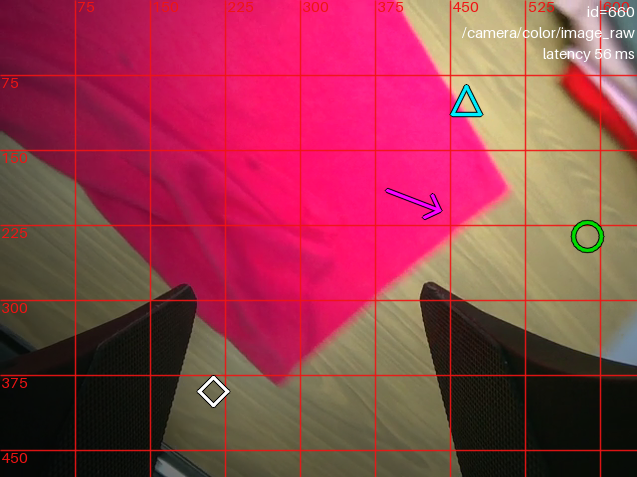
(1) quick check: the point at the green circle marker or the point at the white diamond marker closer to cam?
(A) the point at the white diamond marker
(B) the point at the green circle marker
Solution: (A)
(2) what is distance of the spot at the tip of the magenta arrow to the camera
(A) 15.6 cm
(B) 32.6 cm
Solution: (B)
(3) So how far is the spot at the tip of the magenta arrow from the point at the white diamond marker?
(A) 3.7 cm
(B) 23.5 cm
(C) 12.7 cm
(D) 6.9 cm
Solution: (B)
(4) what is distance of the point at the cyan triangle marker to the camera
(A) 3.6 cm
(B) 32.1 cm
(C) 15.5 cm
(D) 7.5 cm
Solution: (B)
